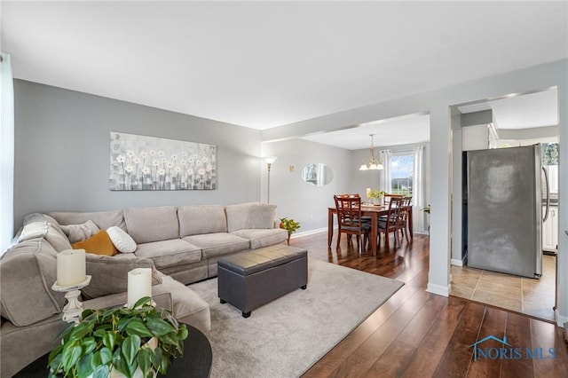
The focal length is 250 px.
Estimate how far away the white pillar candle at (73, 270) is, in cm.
103.3
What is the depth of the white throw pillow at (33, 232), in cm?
188.0
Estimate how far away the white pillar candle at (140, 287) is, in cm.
105.4
